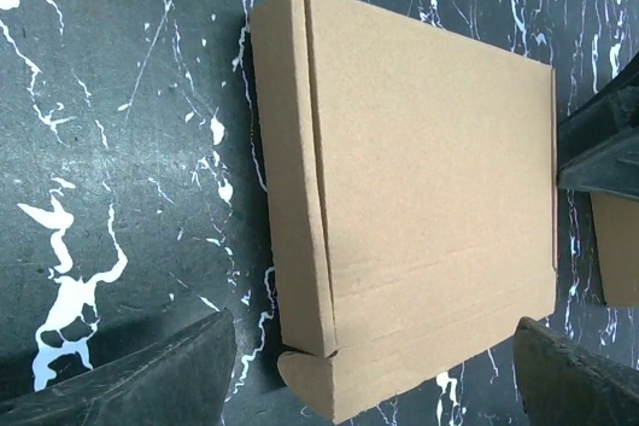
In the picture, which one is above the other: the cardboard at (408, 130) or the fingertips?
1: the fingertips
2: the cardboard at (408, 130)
2
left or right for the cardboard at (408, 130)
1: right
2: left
1
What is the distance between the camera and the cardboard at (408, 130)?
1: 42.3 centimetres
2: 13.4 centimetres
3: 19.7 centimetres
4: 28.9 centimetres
3
